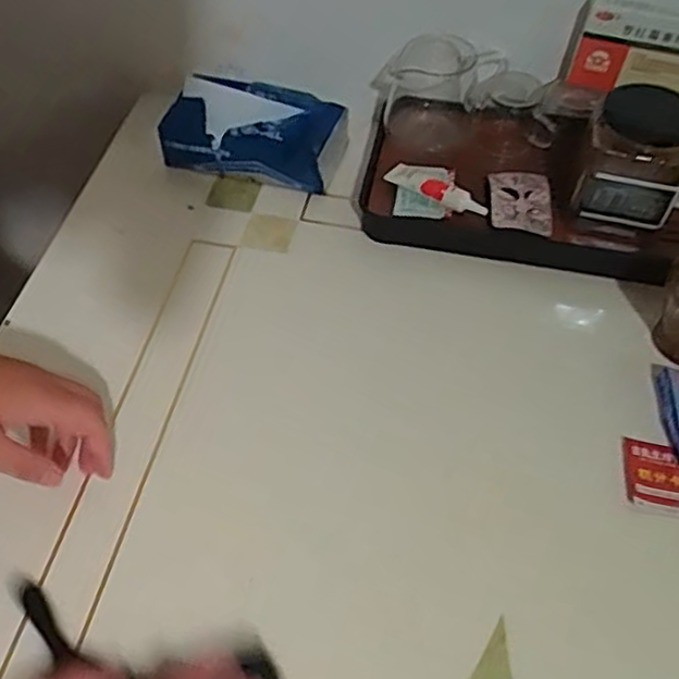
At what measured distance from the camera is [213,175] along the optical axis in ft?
2.201

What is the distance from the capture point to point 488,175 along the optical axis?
0.647m

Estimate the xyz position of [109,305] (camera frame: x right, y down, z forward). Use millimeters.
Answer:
(-186, -28, 572)

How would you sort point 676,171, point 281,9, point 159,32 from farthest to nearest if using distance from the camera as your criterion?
1. point 159,32
2. point 281,9
3. point 676,171

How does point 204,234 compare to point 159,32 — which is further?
point 159,32

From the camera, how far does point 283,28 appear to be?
65.4 centimetres

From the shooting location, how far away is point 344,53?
2.135ft

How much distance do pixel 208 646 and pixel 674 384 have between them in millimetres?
371

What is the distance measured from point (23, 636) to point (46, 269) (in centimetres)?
28.8

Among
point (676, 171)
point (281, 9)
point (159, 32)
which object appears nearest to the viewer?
point (676, 171)

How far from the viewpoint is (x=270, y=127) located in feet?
2.067

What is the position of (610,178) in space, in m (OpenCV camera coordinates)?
(0.214, -0.127, 0.578)

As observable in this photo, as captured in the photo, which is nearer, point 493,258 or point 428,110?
point 493,258

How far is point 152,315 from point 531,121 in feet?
1.257

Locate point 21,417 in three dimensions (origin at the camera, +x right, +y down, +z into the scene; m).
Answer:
(-0.190, 0.046, 0.419)

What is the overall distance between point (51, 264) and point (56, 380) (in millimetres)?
169

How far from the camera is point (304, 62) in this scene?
0.689 metres

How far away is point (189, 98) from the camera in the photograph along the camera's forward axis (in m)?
0.659

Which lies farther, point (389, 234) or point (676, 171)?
point (389, 234)

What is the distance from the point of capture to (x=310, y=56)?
67.5cm

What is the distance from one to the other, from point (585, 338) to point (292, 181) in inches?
11.33

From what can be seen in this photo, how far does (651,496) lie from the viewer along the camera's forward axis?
504 mm

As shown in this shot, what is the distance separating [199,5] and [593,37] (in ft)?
1.158
